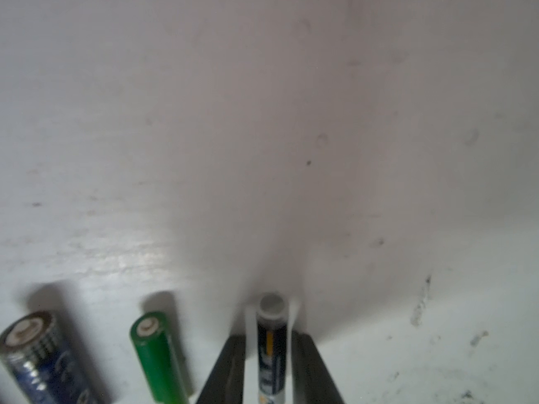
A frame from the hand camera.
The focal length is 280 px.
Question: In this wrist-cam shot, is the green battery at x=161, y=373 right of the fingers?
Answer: no

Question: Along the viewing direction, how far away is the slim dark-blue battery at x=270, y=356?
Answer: Roughly 3.3 inches from the viewpoint.

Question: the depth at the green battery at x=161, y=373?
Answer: It's about 3.2 inches away.

